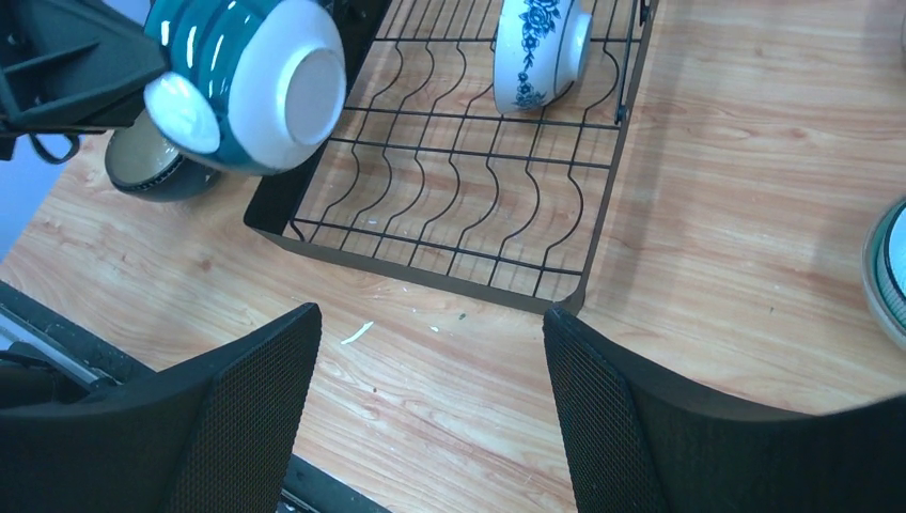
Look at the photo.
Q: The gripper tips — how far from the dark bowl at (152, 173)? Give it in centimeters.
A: 44.0
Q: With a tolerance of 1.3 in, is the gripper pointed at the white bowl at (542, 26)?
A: no
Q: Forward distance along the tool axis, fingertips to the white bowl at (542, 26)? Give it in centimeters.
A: 24.9
